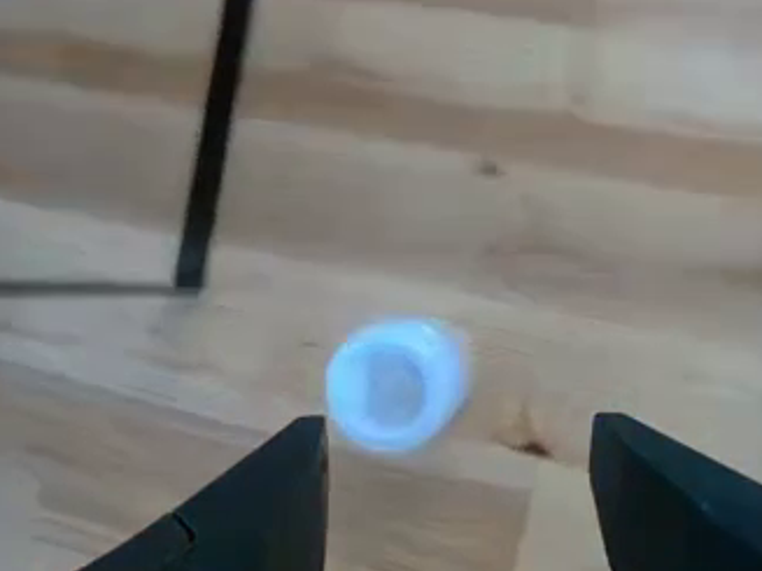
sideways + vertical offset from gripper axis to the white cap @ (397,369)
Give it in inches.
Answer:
left 0.5 inches; down 0.9 inches
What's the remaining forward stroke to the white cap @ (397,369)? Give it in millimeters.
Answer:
about 74 millimeters
